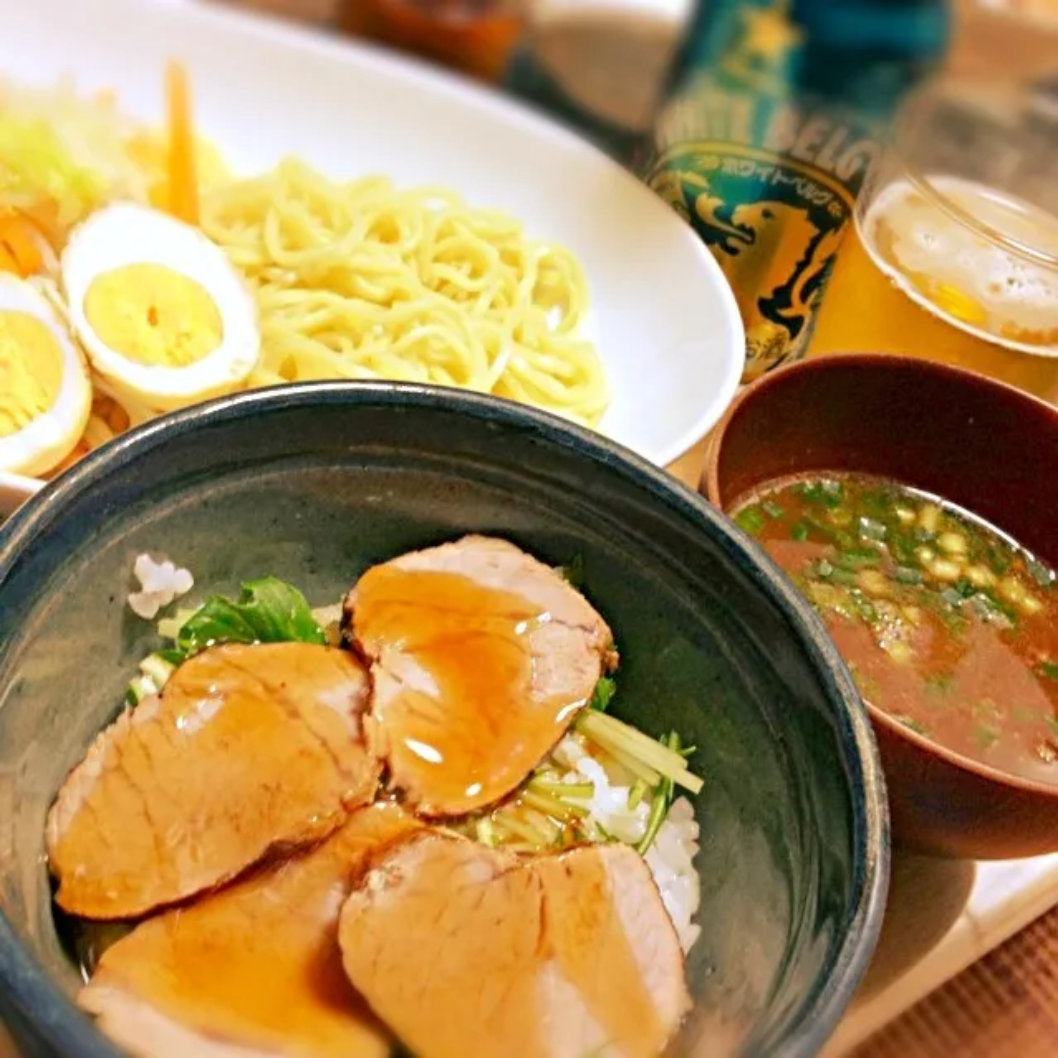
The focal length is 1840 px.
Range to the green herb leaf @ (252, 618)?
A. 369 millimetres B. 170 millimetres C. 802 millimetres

A

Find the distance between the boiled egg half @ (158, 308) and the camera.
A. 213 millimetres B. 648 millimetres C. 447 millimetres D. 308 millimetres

C

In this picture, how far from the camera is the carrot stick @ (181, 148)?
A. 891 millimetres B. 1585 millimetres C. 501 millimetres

C

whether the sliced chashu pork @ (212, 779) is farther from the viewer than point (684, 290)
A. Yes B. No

B

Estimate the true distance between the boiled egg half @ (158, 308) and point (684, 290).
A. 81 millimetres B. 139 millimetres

B

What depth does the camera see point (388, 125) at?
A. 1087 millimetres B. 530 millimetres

B

